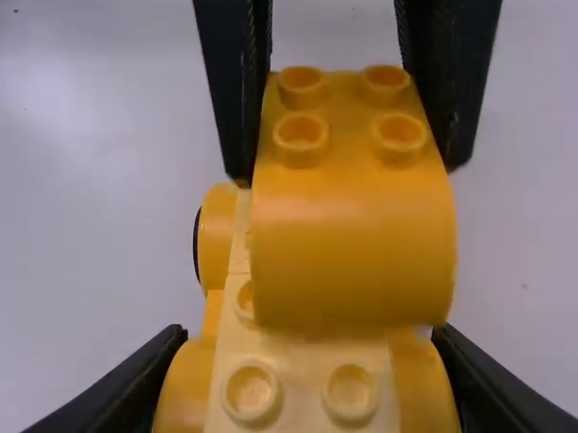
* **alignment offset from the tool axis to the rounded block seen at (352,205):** right 0.6 cm, then up 4.7 cm
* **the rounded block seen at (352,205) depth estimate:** 5.9 cm
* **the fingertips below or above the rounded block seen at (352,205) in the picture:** below
